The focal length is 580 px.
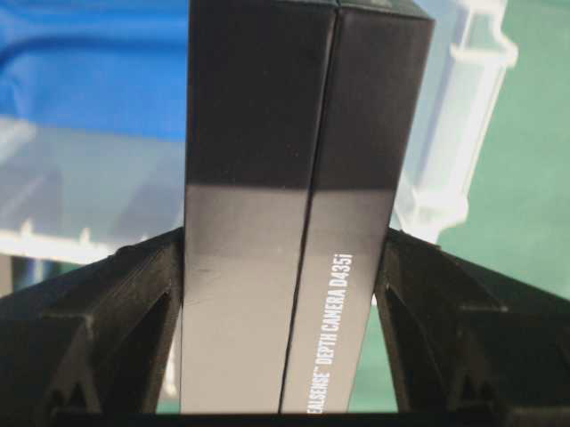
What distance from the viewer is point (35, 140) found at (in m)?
0.399

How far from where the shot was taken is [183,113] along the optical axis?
0.395 metres

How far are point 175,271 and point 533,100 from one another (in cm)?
35.1

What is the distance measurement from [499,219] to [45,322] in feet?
1.377

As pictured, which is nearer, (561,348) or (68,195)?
(561,348)

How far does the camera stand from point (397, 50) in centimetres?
11.4

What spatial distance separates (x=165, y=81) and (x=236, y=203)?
27.5 cm

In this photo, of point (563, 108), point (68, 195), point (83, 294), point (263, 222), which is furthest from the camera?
point (563, 108)

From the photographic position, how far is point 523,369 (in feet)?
0.256

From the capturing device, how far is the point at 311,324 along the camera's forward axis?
0.501ft

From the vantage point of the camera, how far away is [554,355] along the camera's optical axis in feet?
0.260

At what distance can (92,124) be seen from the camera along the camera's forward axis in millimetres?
405

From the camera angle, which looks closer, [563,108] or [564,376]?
[564,376]

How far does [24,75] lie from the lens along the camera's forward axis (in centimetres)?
39.1

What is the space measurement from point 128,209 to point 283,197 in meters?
0.230

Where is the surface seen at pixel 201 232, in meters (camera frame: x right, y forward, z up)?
(-0.019, 0.138, -0.003)

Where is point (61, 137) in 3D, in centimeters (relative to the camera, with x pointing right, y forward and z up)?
(-15.5, 40.6, 5.8)

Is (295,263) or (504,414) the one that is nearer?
(504,414)

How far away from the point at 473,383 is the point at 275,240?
0.208 ft

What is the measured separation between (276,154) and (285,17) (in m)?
0.029

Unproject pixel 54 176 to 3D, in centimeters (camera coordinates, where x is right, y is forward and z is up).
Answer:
(-14.2, 36.3, 2.8)

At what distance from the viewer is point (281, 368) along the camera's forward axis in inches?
6.37

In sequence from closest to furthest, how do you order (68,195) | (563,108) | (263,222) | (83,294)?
(83,294)
(263,222)
(68,195)
(563,108)
